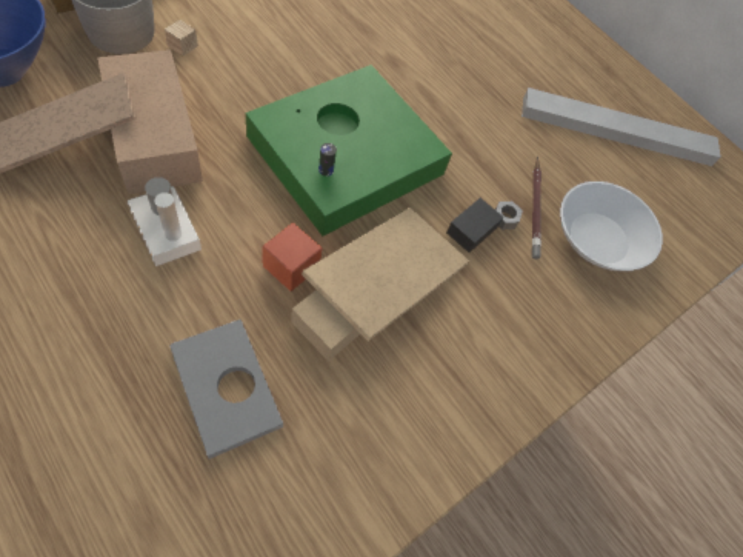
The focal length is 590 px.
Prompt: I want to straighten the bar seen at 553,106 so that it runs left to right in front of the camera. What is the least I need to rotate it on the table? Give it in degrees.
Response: 11

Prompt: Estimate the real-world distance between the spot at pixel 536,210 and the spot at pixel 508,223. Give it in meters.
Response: 0.041

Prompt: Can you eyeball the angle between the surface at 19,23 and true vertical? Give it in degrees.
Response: 33

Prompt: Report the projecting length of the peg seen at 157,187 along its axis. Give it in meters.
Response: 0.029

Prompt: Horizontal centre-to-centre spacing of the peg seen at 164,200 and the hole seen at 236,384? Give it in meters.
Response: 0.149

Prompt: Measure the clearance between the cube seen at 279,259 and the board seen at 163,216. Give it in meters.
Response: 0.058

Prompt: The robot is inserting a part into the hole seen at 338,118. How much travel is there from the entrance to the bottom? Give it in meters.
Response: 0.014

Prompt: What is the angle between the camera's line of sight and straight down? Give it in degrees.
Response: 30

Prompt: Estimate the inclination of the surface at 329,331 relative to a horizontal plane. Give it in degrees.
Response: 1

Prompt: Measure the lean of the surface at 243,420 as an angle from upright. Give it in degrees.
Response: 90

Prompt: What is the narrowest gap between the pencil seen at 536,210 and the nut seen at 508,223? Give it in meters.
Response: 0.014

